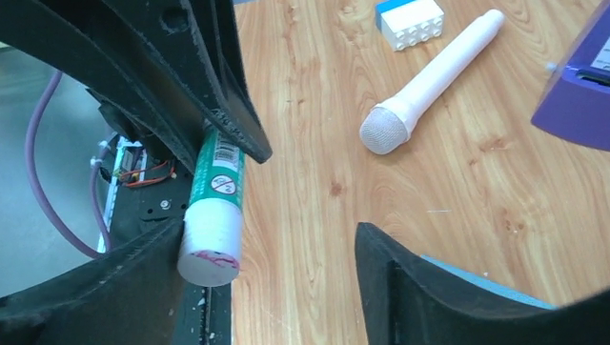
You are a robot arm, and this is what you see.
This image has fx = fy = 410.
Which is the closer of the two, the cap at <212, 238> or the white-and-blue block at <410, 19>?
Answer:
Should be the cap.
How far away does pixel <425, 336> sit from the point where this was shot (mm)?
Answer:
I'd say 74 millimeters.
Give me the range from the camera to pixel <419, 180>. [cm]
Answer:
About 42.6 centimeters from the camera.
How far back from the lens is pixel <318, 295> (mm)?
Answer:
383 millimeters, roughly.
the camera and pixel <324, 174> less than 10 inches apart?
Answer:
no
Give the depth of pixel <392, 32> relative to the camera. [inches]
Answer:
Estimated at 19.9 inches.
